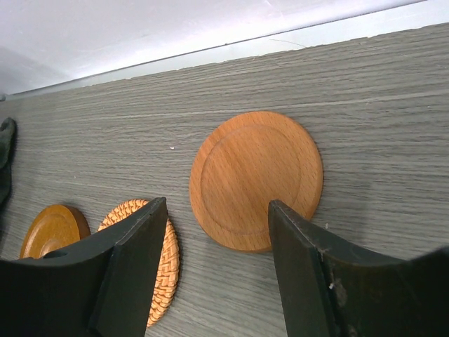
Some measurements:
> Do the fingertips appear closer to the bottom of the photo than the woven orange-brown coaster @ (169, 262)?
no
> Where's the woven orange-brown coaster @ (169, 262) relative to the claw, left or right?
left
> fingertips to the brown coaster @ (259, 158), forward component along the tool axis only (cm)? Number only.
3.5
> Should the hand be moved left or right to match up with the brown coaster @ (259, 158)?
right
